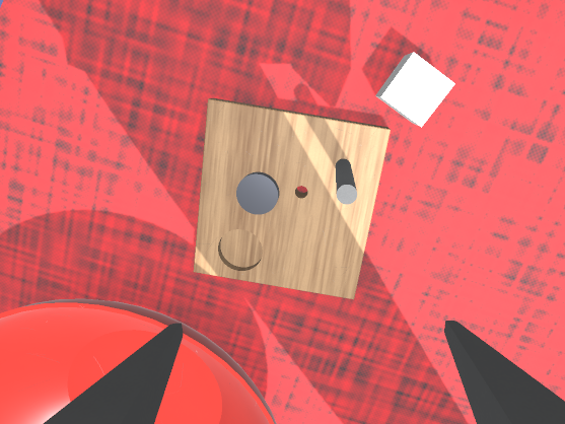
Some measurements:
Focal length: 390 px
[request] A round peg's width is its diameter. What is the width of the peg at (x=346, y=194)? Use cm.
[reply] 1 centimetre
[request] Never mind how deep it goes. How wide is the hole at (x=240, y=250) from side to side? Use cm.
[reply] 3 centimetres
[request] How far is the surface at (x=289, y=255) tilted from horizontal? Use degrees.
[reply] 0 degrees
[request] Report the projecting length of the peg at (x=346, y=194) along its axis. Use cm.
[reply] 6 centimetres
